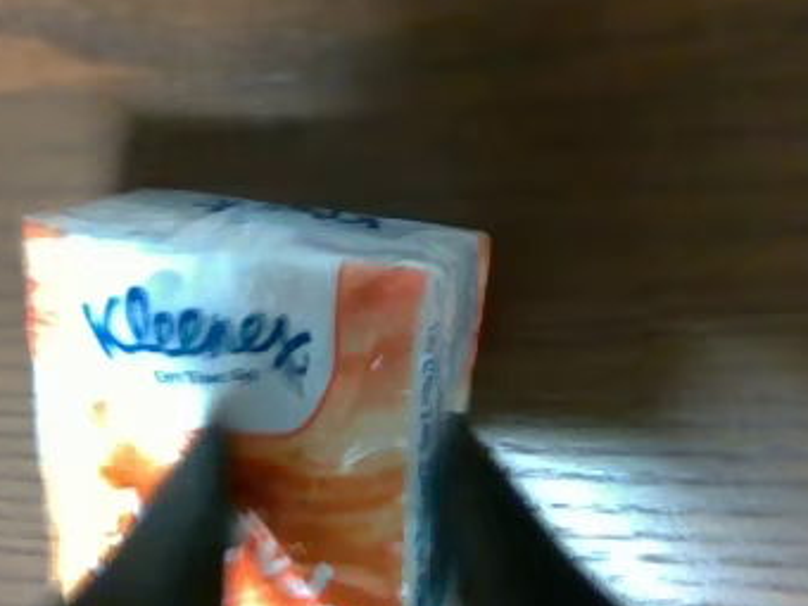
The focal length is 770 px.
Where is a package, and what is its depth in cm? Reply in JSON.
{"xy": [269, 319], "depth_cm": 7.9}
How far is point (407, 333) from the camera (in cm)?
7.7
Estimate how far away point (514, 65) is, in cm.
9.4
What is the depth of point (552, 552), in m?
0.062
